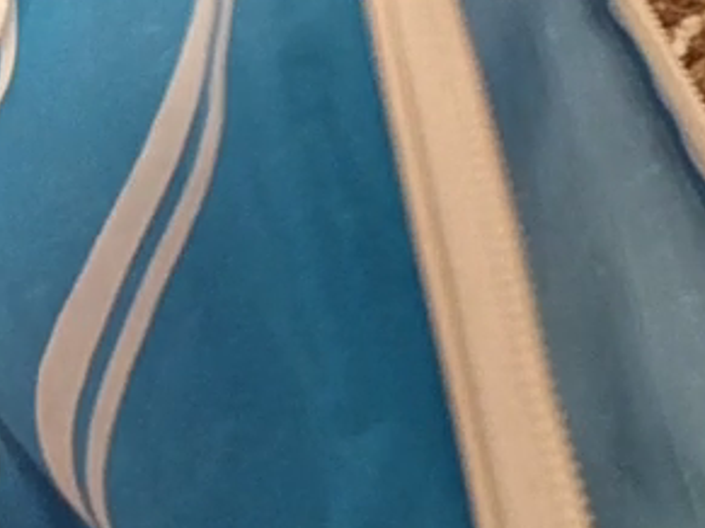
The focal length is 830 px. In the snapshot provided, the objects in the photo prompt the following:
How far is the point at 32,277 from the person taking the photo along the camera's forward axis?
17.0cm

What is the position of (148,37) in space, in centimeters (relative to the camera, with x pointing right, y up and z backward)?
(-4.3, 4.7, -16.5)

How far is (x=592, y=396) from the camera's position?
12.4 centimetres

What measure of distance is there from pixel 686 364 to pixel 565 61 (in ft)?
0.178

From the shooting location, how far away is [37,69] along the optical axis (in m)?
0.180

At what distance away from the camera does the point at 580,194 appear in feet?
0.425

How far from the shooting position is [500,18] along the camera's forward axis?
0.138 m

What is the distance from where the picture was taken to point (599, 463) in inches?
4.79

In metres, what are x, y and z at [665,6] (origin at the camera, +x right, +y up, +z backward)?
(0.057, 0.049, -0.142)

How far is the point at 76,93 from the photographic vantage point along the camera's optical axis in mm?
173

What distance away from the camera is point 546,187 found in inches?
5.15

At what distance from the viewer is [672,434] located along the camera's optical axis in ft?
0.389

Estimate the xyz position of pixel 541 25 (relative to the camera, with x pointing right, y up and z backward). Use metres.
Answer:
(0.032, 0.041, -0.136)
